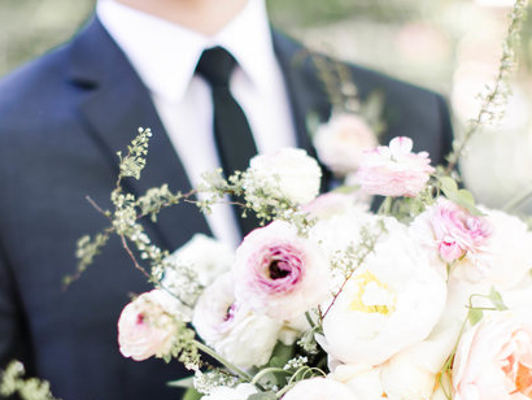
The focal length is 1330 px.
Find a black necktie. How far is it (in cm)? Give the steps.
Location: (229, 121)
Opposite edges: (213, 48), (249, 230)
Size in pixels = √((249 - 213)² + (230 - 48)²) = 186 px
True size ≈ 14.5 cm
Depth = focal length · true size / size in pixels = 1330 · 14.5 / 186 = 103.7 cm
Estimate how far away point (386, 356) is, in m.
0.742
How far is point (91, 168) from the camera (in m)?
1.022
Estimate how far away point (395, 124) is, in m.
1.138
